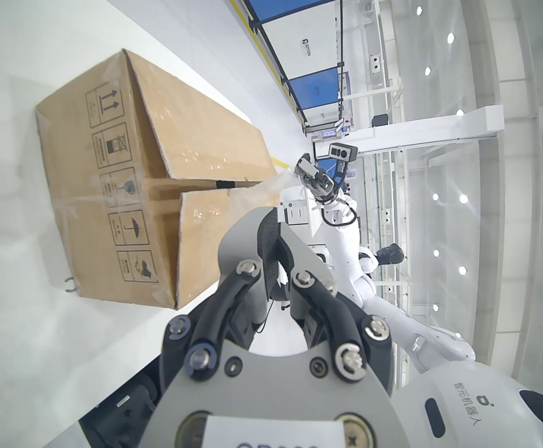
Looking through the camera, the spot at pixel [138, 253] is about 19.1cm away.
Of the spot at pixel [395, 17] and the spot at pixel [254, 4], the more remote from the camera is the spot at pixel [395, 17].
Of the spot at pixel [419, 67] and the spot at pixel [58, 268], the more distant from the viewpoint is the spot at pixel [419, 67].
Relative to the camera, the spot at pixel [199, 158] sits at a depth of 20.8cm.
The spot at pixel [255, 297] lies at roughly 9.0cm from the camera.
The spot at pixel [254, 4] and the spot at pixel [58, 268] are 313.5cm apart.
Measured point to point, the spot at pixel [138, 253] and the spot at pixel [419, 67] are 711.8cm apart.
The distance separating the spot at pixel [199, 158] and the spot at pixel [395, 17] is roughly 736.0cm.
